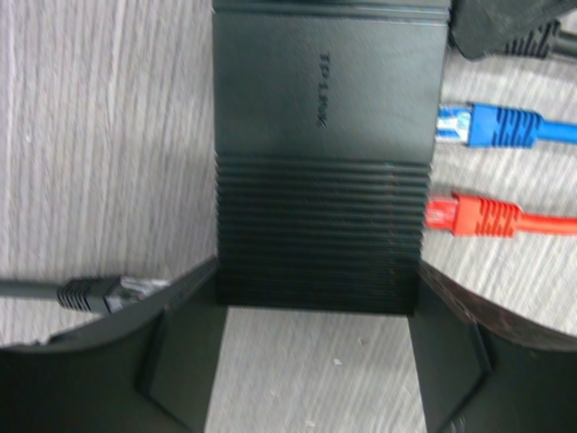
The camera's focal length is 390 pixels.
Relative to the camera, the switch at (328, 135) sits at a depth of 4.4 in.
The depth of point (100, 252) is 6.3 in.
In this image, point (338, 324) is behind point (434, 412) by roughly 2.2 in.
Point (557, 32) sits 4.3 in from the camera.
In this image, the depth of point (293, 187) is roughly 4.6 in.
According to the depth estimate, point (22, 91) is 5.7 in from the camera.
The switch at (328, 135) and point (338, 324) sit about 3.3 in from each other.
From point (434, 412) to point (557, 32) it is 4.6 in.
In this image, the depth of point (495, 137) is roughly 4.6 in.
